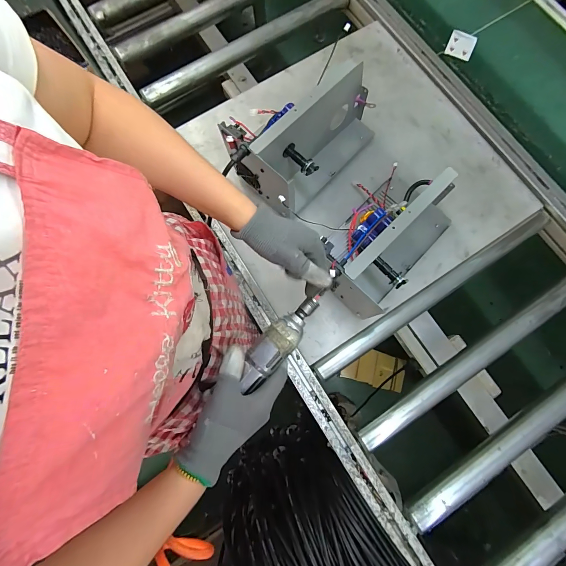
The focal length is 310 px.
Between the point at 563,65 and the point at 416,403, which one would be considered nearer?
the point at 416,403

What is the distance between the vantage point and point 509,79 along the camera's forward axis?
2.198ft

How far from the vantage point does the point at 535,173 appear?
639mm

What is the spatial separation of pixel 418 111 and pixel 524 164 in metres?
0.256

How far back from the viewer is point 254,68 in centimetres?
94.4

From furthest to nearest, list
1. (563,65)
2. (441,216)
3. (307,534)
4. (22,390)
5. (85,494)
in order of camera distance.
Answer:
1. (563,65)
2. (441,216)
3. (307,534)
4. (85,494)
5. (22,390)

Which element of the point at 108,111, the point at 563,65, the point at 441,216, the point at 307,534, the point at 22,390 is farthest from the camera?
the point at 563,65

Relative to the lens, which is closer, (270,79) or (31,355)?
(31,355)

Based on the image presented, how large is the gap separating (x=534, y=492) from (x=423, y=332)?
1.363ft

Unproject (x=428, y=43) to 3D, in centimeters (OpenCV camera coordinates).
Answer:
(34.8, -57.1, 70.2)

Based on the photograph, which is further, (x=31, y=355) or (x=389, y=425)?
(x=389, y=425)

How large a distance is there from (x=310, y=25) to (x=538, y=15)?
56.2 centimetres

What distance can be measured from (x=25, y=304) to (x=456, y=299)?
1533 millimetres

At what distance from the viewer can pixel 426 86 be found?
2.271 feet

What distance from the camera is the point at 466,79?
0.683 metres

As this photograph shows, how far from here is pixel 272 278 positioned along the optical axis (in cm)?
64.3

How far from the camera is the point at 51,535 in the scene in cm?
18.7

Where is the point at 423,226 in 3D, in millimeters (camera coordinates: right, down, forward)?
(281, -113, 606)

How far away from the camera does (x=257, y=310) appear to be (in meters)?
0.615

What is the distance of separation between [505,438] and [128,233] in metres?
0.697

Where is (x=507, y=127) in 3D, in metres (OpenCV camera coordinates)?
(0.499, -0.347, 0.655)

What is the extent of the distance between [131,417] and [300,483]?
564mm

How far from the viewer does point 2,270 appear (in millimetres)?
168
